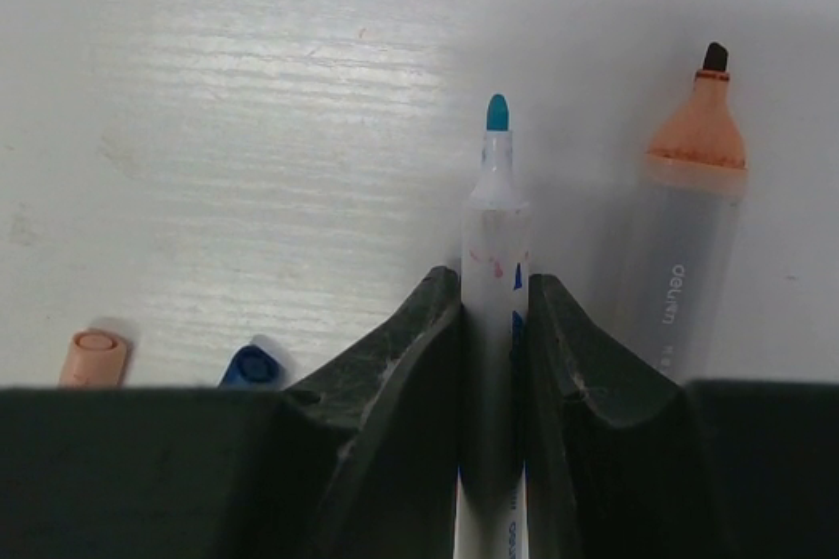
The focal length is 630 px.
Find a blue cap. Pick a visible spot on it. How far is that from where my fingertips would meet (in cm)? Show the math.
Where the fingertips would meet: at (494, 285), depth ≈ 14.9 cm
Blue cap: at (250, 370), depth ≈ 15.2 cm
Forward = object depth − fingertip depth = 15.2 − 14.9 = 0.3 cm
Right of the fingertips ≈ -6.0 cm
Down from the fingertips ≈ 2.1 cm
Distance = √(forward² + right² + down²) = √(0.3² + (-6.0)² + 2.1²) = 6.4 cm
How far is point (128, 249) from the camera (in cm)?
15.3
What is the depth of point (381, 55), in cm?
14.5
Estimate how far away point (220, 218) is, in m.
0.152
